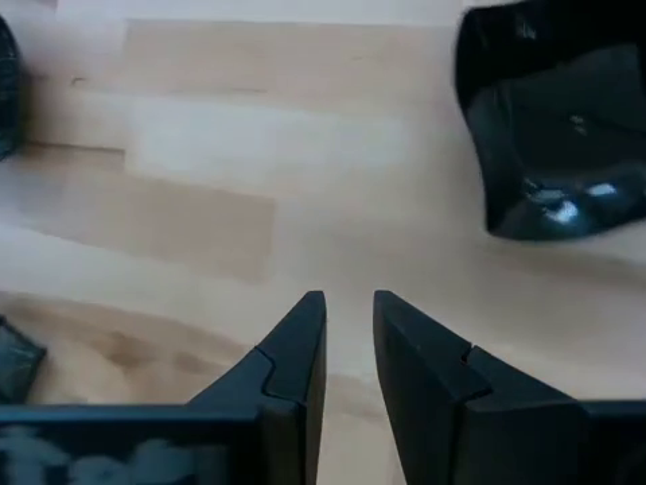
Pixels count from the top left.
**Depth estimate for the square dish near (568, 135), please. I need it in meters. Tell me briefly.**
Looks like 0.161 m.

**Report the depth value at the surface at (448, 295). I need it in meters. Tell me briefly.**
0.191 m or so.

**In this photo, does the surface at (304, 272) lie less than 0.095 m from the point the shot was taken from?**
no

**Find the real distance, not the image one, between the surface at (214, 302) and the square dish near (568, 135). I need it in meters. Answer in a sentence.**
It's about 0.175 m.

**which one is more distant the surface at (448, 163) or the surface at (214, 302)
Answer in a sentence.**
The surface at (214, 302) is farther.

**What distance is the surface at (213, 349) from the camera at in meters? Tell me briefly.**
0.226 m, roughly.

